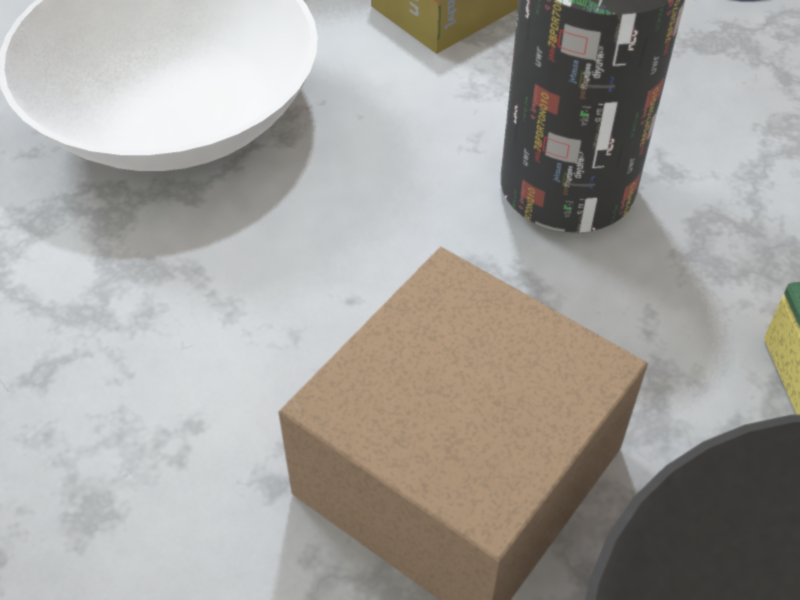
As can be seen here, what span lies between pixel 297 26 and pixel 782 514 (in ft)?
1.055

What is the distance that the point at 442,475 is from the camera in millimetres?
345

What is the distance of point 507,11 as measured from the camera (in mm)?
590

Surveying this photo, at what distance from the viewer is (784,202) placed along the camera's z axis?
19.83 inches

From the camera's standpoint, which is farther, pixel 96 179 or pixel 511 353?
pixel 96 179

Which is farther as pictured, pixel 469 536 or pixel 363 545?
pixel 363 545

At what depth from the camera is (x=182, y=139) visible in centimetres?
52.4

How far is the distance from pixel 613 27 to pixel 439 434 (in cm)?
16.5

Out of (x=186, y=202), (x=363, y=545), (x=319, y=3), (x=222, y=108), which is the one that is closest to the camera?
(x=363, y=545)

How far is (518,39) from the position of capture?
43.2 centimetres

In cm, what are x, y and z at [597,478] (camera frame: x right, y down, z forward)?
(7.6, 6.8, 40.8)

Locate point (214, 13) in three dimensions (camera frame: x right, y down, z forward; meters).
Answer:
(-0.098, -0.151, 0.561)

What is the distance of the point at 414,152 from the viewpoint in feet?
1.721

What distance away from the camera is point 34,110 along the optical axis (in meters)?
0.501

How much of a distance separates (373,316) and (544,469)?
0.084m

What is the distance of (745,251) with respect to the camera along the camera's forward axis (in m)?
0.484

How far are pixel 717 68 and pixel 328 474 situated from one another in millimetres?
330
